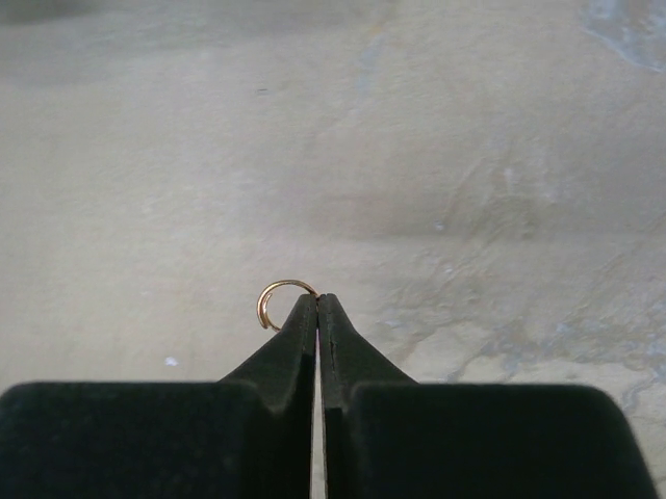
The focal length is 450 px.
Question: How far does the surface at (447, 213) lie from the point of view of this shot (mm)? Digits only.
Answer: 170

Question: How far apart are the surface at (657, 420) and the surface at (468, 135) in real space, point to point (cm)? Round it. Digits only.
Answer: 16

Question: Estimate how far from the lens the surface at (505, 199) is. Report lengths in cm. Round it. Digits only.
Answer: 17

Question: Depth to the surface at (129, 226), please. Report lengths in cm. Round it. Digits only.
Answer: 19

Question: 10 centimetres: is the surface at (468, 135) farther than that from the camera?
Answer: Yes

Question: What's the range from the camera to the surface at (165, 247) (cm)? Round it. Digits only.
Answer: 19

